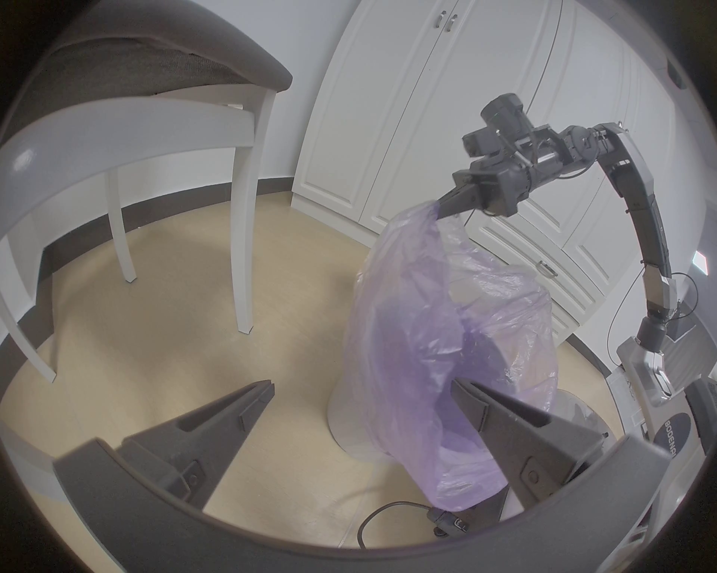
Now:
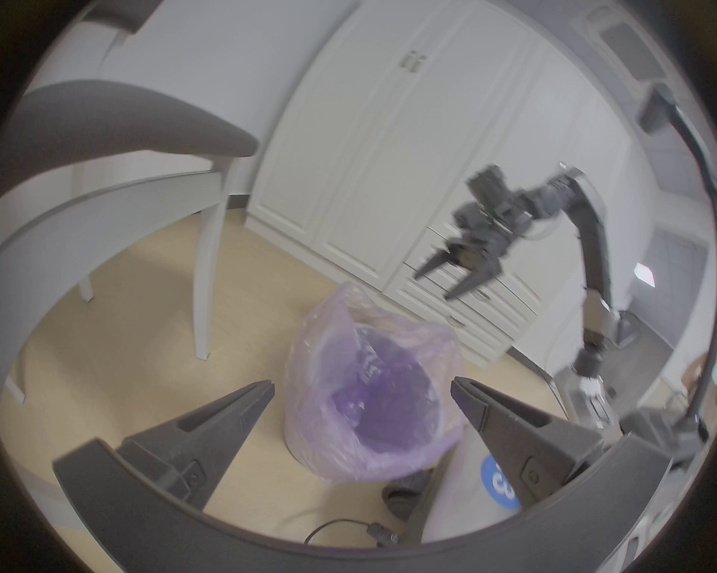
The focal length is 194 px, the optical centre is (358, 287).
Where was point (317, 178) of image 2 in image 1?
[361, 149]
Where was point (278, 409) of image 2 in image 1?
[324, 388]
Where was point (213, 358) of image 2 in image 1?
[257, 332]
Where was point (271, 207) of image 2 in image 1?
[315, 184]
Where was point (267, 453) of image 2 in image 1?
[307, 437]
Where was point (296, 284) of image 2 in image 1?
[345, 259]
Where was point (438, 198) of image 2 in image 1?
hidden
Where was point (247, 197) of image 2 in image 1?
[291, 179]
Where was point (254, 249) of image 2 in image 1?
[301, 226]
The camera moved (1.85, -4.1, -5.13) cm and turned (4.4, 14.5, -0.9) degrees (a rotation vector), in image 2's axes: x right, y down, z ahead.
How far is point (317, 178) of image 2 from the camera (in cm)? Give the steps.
In image 1: (361, 149)
Lens distortion: too large to triangulate
Depth by eye ~ 75.7 cm
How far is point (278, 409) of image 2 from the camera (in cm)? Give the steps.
In image 1: (324, 388)
Lens distortion: too large to triangulate
Depth by eye ~ 35.9 cm
